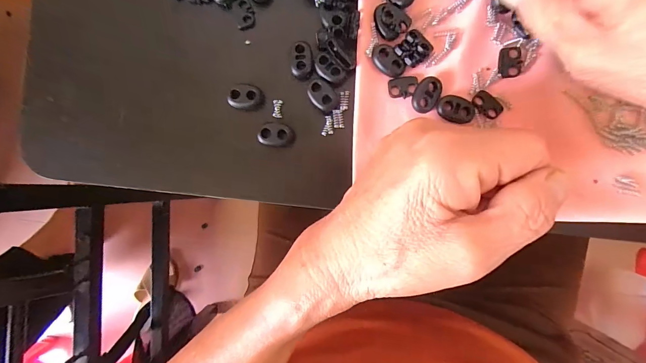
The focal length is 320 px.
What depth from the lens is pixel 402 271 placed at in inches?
5.31

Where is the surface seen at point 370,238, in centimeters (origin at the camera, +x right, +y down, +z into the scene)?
(2.1, 2.5, 14.2)

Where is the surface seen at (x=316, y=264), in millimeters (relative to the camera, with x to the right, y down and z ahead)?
(-3, 40, 158)

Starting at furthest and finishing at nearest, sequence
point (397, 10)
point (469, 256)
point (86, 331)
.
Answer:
1. point (86, 331)
2. point (397, 10)
3. point (469, 256)

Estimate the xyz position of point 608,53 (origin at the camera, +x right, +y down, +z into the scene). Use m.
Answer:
(0.113, -0.051, 0.128)

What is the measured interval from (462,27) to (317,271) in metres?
0.17

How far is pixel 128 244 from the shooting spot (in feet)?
3.66

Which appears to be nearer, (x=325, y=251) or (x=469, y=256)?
(x=469, y=256)

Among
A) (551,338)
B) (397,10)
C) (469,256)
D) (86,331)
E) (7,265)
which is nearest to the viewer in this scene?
(469,256)

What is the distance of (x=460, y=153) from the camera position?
124 millimetres

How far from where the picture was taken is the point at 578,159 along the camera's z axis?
19.0cm

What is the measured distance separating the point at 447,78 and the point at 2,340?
1.789ft

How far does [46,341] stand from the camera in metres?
0.93

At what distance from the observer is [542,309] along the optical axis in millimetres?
365

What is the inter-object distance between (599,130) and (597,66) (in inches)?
2.98

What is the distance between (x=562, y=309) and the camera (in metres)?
0.37

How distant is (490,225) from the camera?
12.4 centimetres

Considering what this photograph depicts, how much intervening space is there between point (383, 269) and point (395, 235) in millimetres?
16

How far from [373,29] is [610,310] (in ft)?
3.81

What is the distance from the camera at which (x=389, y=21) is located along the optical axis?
0.19m

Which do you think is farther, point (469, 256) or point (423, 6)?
point (423, 6)

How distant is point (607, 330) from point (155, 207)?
1.24 meters

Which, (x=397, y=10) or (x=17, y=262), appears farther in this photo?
(x=17, y=262)
